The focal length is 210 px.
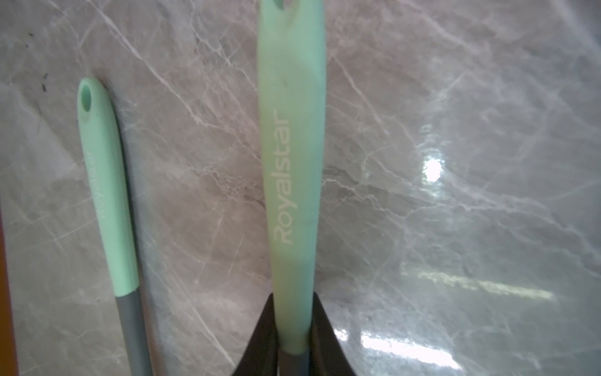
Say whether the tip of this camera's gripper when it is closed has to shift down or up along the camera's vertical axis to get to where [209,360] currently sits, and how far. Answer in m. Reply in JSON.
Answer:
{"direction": "down", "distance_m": 0.044}

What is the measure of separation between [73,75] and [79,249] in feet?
0.329

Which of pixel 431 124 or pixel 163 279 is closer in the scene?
pixel 431 124

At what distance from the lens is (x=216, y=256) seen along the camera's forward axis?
112 millimetres

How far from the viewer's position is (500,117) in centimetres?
7.8

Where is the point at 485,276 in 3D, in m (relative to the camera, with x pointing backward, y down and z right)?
(-0.085, 0.035, 0.077)

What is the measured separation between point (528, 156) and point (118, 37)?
19.4 centimetres

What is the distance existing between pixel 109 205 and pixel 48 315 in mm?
116

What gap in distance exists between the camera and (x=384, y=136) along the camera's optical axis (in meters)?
0.088

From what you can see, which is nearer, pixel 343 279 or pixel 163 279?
pixel 343 279

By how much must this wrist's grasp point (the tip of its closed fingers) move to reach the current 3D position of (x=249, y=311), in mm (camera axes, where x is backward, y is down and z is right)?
(-16, 12, -24)

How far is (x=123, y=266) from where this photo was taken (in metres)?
0.114

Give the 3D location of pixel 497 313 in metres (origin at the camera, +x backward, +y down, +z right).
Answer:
(-0.085, 0.049, 0.082)

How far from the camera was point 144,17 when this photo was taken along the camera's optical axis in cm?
10.7

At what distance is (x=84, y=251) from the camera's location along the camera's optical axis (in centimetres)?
13.5

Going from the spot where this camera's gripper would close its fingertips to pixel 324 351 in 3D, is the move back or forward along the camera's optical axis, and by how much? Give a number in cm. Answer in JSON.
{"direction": "back", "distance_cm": 3.2}

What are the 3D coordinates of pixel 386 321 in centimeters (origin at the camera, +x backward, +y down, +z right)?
(-9.6, 5.8, 4.2)

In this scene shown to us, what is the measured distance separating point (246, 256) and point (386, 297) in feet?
0.226

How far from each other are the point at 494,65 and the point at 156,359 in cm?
22.0

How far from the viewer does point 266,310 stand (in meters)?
0.082

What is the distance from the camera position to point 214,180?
0.354ft

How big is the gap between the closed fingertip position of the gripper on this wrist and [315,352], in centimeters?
2.9

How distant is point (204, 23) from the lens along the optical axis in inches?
3.95
